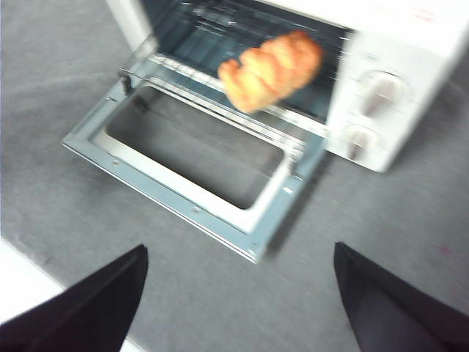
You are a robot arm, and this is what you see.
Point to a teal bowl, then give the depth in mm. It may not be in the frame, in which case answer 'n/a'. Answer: n/a
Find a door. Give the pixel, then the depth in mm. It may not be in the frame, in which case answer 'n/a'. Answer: (169, 192), 392 mm
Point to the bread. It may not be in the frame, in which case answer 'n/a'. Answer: (271, 67)
